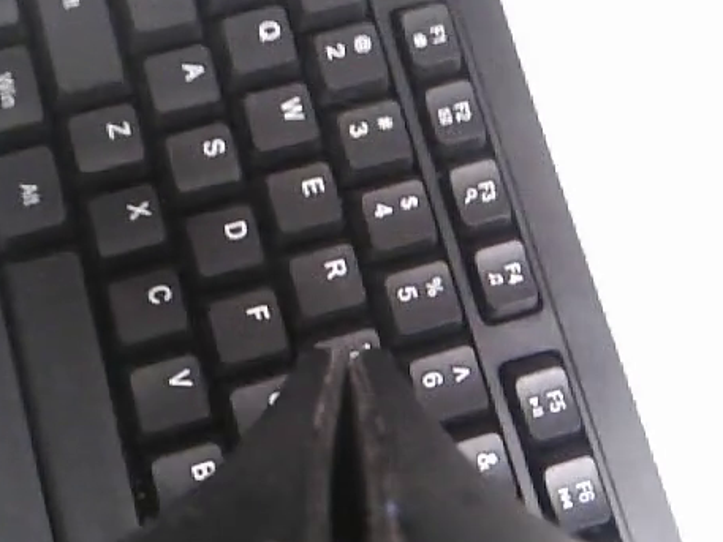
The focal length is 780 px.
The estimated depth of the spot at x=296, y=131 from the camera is 6.7 inches.
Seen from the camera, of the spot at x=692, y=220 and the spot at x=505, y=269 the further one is the spot at x=692, y=220.
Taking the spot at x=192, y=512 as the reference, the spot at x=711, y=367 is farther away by 4.9 inches.
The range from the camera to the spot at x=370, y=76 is 6.8 inches.
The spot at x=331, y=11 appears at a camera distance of 6.9 inches.
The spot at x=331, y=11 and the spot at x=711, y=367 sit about 4.9 inches from each other.
